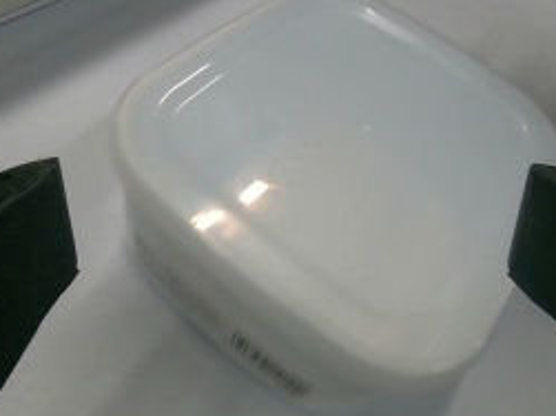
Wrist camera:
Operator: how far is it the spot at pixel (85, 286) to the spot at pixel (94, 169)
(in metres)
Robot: 0.050
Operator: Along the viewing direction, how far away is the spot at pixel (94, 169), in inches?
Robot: 7.4
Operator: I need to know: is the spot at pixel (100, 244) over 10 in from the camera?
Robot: No
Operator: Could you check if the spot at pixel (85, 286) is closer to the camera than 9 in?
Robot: Yes
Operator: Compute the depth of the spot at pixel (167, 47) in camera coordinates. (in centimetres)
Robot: 23.7
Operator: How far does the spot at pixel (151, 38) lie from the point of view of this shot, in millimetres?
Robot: 238
